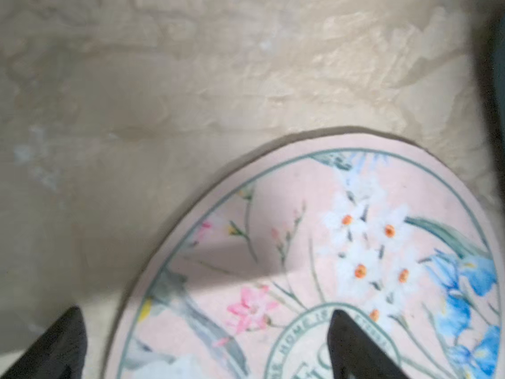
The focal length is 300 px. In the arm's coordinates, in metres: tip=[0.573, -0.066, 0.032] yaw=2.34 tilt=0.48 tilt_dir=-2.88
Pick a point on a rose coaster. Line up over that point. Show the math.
Rose coaster: at (346, 223)
Spot straight below the gripper: (217, 318)
Error right in the image ≈ 0.049 m
Error up in the image ≈ 0.026 m
Image right, in the arm's axes = (cos(yaw), sin(yaw)) = (cos(2.34), sin(2.34)) = (-0.696, 0.718)
Image up, in the arm's axes = (-sin(yaw), cos(yaw)) = (-0.718, -0.696)
Move = error right × image right + error up × image up = 0.049 × (-0.696, 0.718) + 0.026 × (-0.718, -0.696) = (-0.053, 0.017) m
Goal = tip + move = (0.573, -0.066) + (-0.053, 0.017) = (0.520, -0.049) m
Distance to move = √((-0.053)² + 0.017²) = 0.056 m
Lined up to begin with (within 0.02 m)? 0.056 ≥ 0.02, so no
